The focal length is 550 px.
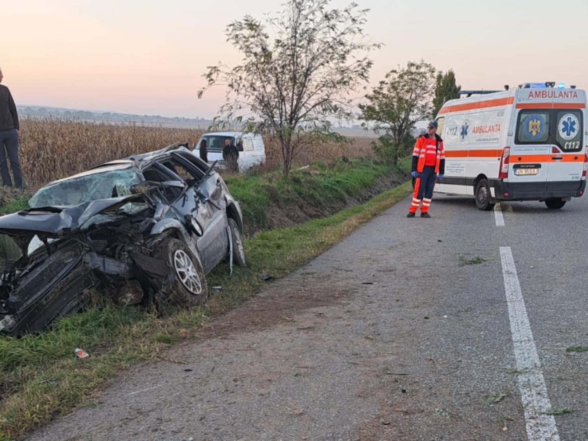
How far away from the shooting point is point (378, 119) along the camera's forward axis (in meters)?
27.1

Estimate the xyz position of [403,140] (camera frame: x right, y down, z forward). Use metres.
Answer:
(5.60, -4.12, 28.17)

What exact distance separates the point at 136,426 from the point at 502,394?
7.43 feet

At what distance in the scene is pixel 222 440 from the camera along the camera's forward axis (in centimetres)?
310

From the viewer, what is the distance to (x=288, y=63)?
47.1 ft

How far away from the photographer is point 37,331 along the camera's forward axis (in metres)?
4.97

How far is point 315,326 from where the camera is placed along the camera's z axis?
504cm

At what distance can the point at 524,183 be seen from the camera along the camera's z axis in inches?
459

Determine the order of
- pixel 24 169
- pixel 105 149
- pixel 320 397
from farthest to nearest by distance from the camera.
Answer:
pixel 105 149 > pixel 24 169 > pixel 320 397

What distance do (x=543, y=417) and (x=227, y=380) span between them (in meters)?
2.07

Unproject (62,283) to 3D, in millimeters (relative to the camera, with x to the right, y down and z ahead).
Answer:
(-2051, 559, 4994)

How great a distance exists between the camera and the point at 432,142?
11.7m

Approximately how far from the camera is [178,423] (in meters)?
3.35

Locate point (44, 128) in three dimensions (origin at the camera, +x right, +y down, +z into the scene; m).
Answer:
(-6.65, -2.47, 15.05)

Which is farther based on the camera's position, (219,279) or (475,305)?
(219,279)

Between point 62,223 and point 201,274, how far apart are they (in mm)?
1615

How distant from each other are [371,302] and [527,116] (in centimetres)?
771

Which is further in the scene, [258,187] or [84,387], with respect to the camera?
[258,187]

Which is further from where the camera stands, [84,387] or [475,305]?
[475,305]

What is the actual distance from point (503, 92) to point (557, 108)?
3.82 ft

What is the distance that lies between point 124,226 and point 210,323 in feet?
4.13

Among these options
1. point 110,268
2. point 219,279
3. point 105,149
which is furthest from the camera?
point 105,149

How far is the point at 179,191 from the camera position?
671 centimetres
